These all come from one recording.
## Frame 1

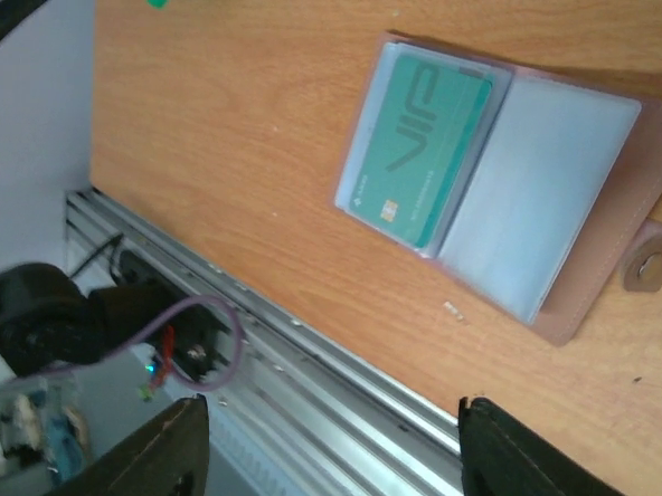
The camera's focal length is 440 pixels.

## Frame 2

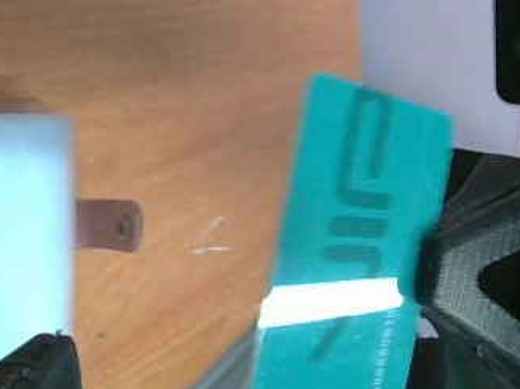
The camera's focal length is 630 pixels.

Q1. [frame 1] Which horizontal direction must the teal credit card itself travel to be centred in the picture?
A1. Left.

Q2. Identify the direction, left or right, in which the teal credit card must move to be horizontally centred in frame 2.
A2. Left.

